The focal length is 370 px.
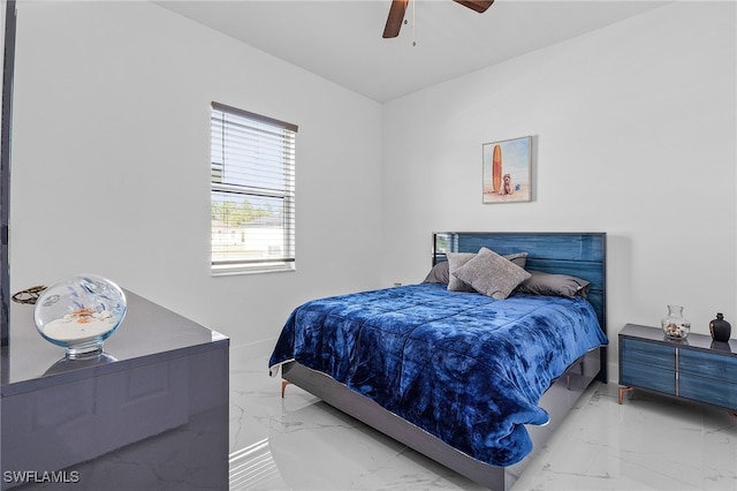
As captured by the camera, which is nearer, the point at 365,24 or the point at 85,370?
the point at 85,370

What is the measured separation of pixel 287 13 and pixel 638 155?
2960 mm

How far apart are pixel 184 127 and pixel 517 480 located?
10.5 feet

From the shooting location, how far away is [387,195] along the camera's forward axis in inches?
184

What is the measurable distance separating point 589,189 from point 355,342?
242cm

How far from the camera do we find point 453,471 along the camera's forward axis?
1820 millimetres

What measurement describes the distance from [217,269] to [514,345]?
2482mm

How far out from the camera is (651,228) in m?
2.81

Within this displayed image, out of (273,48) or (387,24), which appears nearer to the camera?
(387,24)

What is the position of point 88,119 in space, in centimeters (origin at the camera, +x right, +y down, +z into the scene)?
(-189, -85, 248)

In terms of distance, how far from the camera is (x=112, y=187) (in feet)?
8.51

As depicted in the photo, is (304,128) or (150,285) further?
(304,128)

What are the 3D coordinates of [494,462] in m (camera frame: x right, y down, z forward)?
(0.50, 0.87, 1.47)

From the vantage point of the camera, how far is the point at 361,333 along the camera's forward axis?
2.09 meters

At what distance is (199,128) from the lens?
3.04 metres

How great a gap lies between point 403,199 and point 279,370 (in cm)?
258

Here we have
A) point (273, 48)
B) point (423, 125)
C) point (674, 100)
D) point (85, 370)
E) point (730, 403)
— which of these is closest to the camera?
point (85, 370)

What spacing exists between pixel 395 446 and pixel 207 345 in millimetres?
1559

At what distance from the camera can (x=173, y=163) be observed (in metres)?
2.90

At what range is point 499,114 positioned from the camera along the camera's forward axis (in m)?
3.63

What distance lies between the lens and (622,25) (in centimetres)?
293

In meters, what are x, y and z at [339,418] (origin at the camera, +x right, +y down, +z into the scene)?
(-0.19, 1.10, 2.34)

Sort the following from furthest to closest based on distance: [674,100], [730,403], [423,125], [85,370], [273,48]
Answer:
[423,125] > [273,48] > [674,100] > [730,403] > [85,370]
